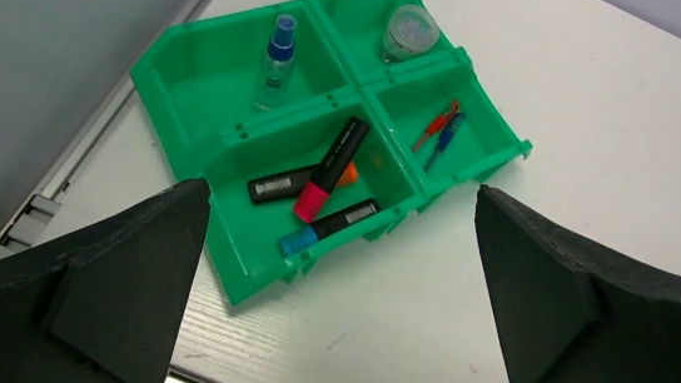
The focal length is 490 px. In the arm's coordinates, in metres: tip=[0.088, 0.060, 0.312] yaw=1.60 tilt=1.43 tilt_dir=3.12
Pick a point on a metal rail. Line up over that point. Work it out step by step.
Metal rail: pixel (114, 103)
Going straight down, the gripper lands at: (244, 343)
Gap right in the image ≈ -0.153 m
Gap up in the image ≈ 0.217 m
Image right, in the arm's axes = (cos(yaw), sin(yaw)) = (cos(1.60), sin(1.60)) = (-0.029, 1.000)
Image up, in the arm's axes = (-sin(yaw), cos(yaw)) = (-1.000, -0.029)
Move = gap right × image right + gap up × image up = -0.153 × (-0.029, 1.000) + 0.217 × (-1.000, -0.029) = (-0.213, -0.159) m
New position = tip + move = (0.088, 0.060) + (-0.213, -0.159) = (-0.125, -0.099) m
Length of the move = √((-0.213)² + (-0.159)²) = 0.266 m
Lined up before moving (within 0.02 m)? 0.266 ≥ 0.02, so no
